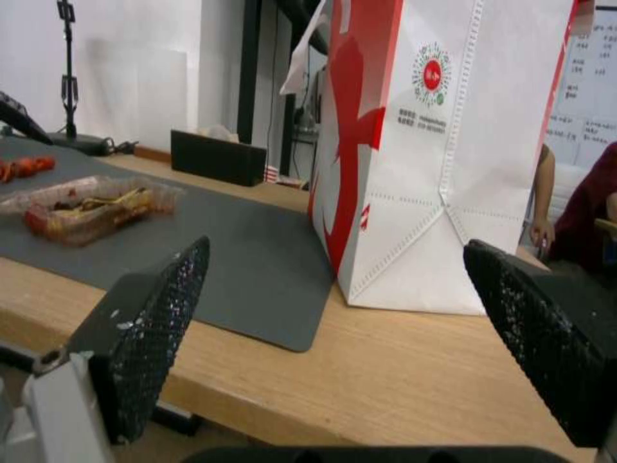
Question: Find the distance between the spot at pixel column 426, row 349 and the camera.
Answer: around 29.2 cm

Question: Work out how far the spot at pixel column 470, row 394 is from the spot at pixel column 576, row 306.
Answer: around 20.0 cm

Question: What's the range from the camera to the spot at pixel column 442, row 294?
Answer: around 35.1 cm

